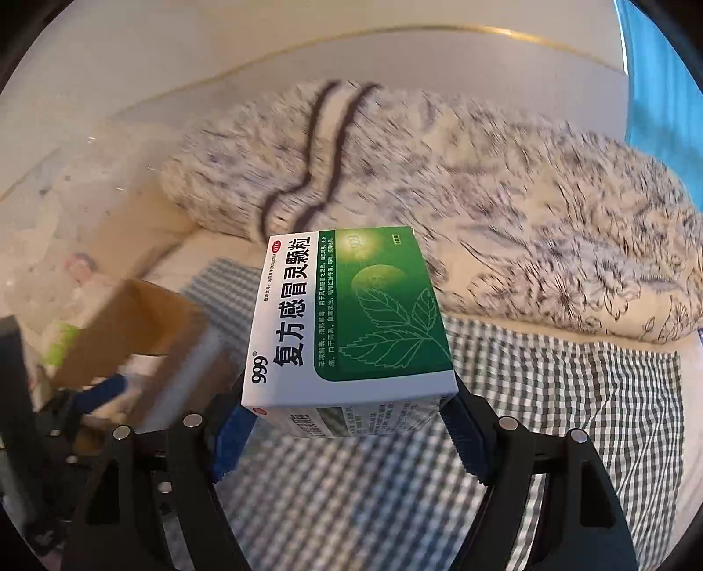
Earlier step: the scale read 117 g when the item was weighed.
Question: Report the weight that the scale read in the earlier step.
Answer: 117 g

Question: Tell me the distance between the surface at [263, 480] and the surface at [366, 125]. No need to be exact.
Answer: 75cm

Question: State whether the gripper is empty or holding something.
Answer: Holding something

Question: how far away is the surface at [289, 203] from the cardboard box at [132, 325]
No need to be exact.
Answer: 40cm

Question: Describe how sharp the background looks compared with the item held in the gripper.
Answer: Blurrier than the held item

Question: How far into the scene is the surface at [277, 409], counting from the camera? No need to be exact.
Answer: 9cm

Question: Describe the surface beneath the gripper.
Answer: It is a soft surface covered with a black-and-white checked cloth.

